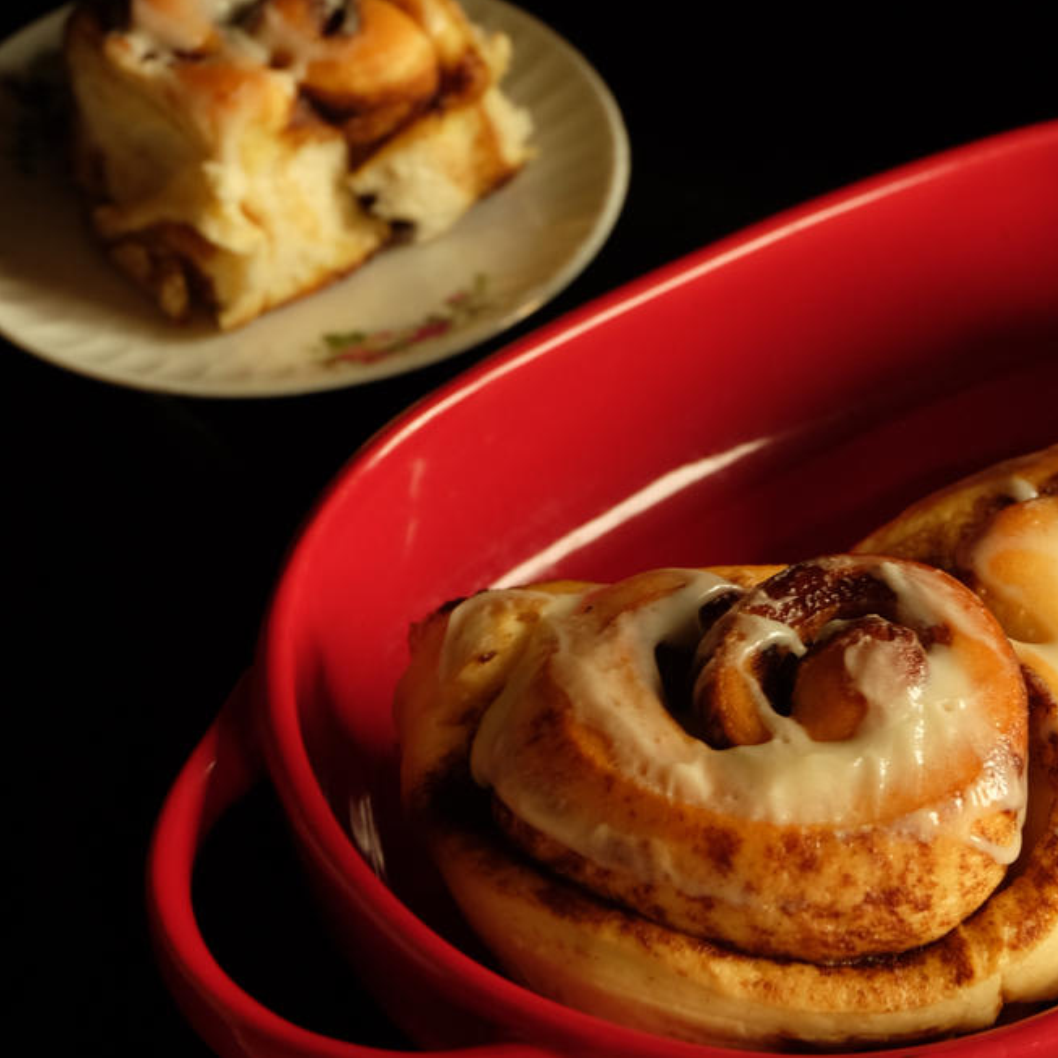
> Which is nearest the camera out of the white plate at pixel [316, 334] and the baking dish handle at pixel [316, 1052]?
Between the white plate at pixel [316, 334] and the baking dish handle at pixel [316, 1052], the one that comes first in depth is the baking dish handle.
